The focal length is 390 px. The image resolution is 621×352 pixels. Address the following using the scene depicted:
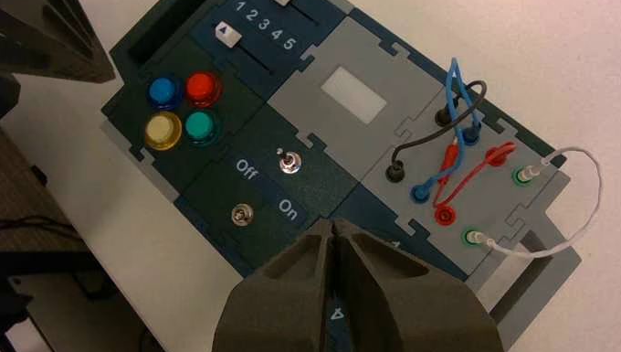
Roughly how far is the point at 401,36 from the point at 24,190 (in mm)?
1444

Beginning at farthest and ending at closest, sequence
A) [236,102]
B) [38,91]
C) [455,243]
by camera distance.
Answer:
[38,91]
[236,102]
[455,243]

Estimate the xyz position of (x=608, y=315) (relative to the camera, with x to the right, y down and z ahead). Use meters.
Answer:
(0.245, 0.115, 0.319)

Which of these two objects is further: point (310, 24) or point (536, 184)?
point (310, 24)

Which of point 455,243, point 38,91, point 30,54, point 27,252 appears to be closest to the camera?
point 30,54

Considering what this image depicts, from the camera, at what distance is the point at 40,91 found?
44.8cm

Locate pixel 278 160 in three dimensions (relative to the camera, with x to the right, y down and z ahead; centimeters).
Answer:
(-2.5, -1.2, 29.9)

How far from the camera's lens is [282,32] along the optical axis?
0.319 m

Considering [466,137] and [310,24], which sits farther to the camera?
[310,24]

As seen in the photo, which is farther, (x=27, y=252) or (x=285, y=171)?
(x=27, y=252)

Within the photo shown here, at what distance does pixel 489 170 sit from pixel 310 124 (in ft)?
0.441

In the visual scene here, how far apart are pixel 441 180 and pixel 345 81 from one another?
10.5 centimetres

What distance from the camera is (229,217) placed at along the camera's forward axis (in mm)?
296

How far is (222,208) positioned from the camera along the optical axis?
0.298 meters

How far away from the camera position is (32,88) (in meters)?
0.450

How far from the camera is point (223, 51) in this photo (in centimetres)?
32.3

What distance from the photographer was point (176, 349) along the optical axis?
365 millimetres

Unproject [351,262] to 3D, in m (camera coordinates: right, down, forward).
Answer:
(0.010, 0.021, 0.095)

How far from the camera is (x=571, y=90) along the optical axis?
35.8cm

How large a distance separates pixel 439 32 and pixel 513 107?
0.104 m

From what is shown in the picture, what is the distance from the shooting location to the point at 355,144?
29.3 cm

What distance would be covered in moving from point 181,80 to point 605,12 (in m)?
0.403

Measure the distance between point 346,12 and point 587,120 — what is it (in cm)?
24.2
